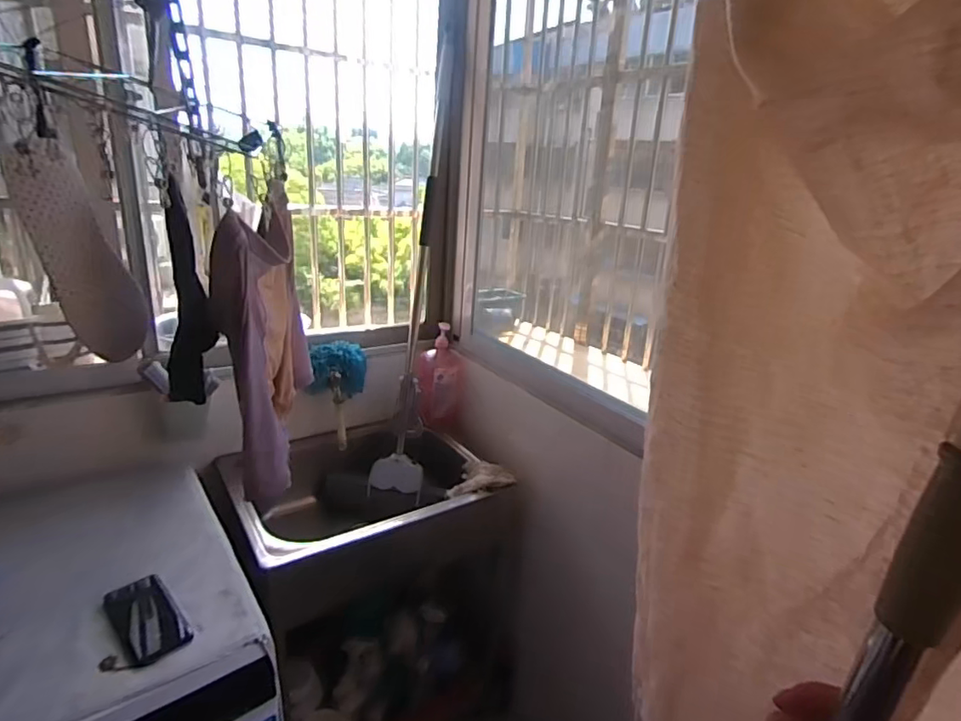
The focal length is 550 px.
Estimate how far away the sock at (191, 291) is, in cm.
59.7
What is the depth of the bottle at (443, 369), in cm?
159.8
